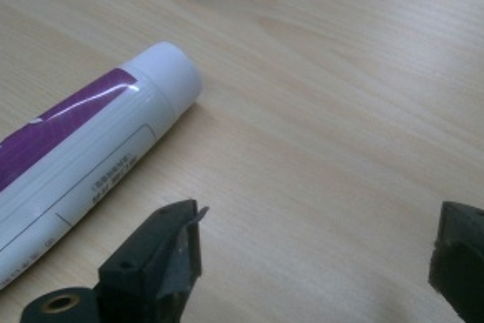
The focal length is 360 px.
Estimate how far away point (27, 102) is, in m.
0.166
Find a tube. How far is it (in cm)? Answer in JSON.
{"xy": [14, 200], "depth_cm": 11.6}
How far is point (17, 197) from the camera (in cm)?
11.6
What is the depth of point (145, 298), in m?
0.063
